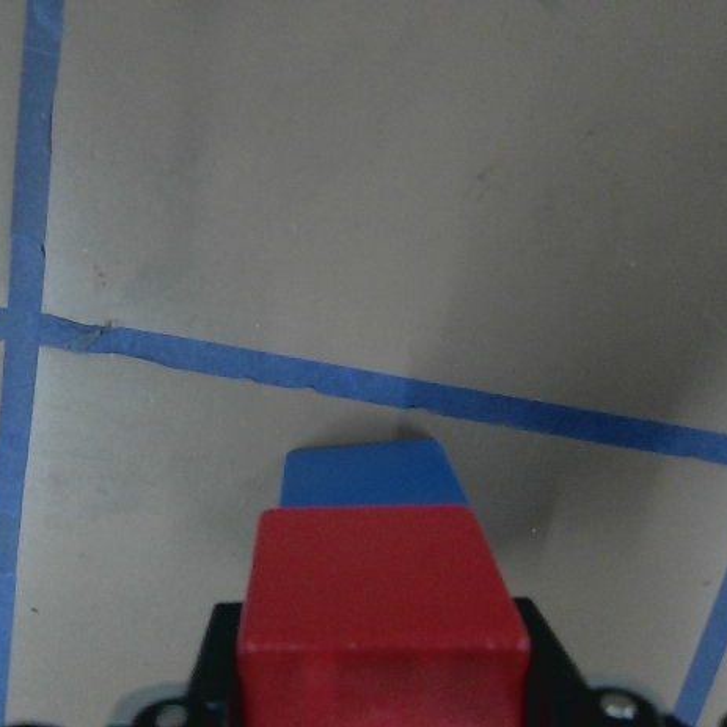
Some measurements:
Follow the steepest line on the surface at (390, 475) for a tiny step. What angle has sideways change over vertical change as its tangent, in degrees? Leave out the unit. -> 1
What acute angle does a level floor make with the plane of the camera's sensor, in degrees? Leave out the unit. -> 15
